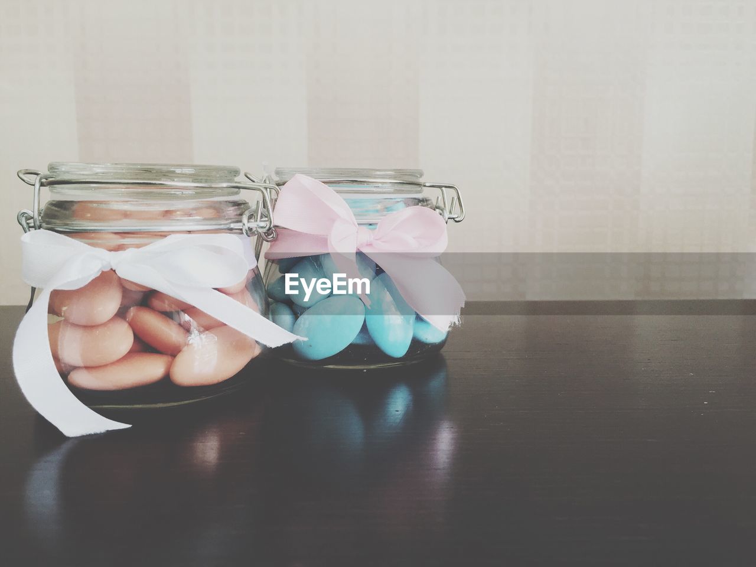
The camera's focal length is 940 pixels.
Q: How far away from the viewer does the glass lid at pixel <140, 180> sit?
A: 30.6cm.
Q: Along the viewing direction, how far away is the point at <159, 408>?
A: 31.6cm.
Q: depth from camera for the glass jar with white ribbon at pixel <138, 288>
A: 30.4cm.
